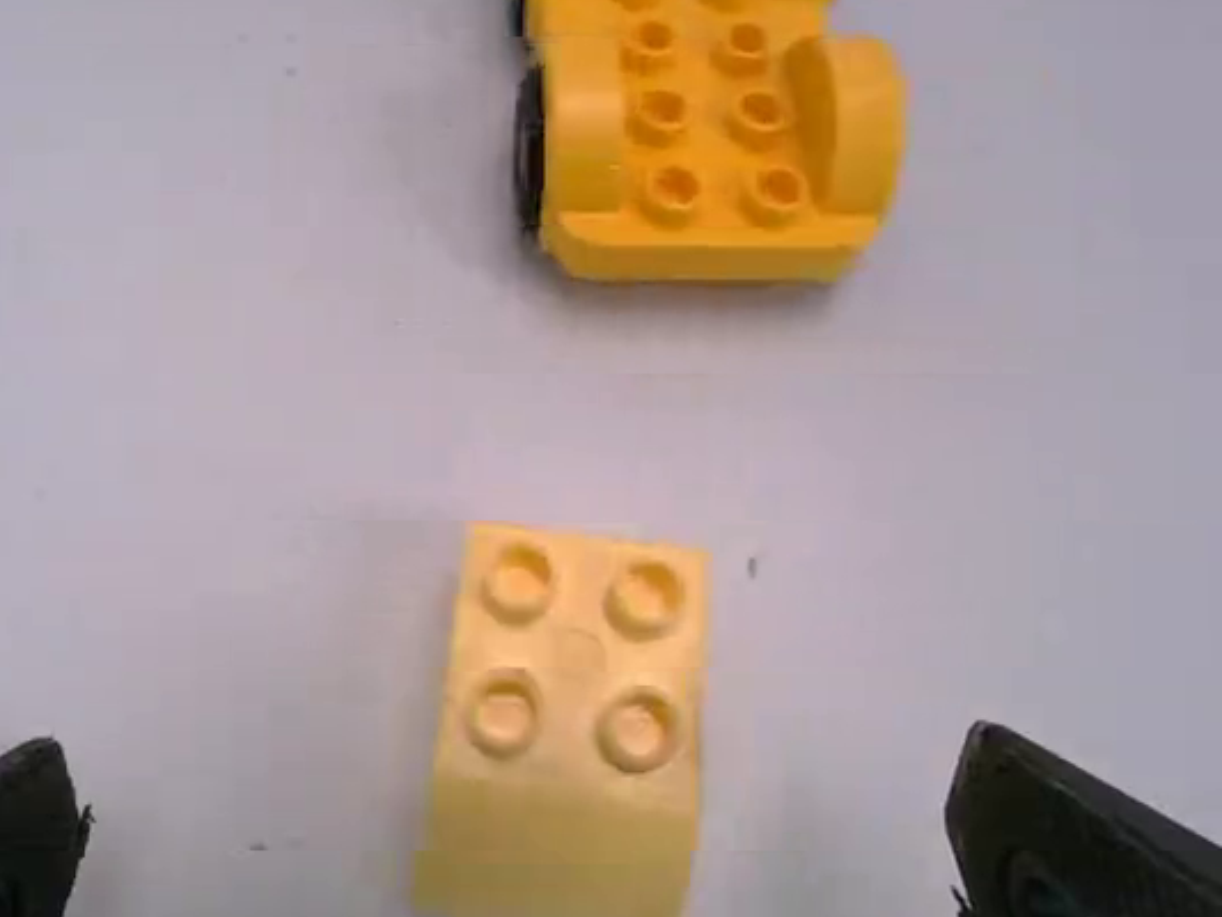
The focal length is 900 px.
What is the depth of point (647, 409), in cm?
15.0
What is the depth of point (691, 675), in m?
0.11
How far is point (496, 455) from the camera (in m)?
0.14
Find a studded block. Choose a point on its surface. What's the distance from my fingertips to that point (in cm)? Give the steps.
Where the fingertips would meet: at (512, 780), depth ≈ 9.5 cm
Studded block: at (569, 730), depth ≈ 10.9 cm
Forward = object depth − fingertip depth = 10.9 − 9.5 = 1.4 cm
Right of the fingertips ≈ 0.7 cm
Down from the fingertips ≈ -0.1 cm
Distance = √(forward² + right² + down²) = √(1.4² + 0.7² + (-0.1)²) = 1.6 cm
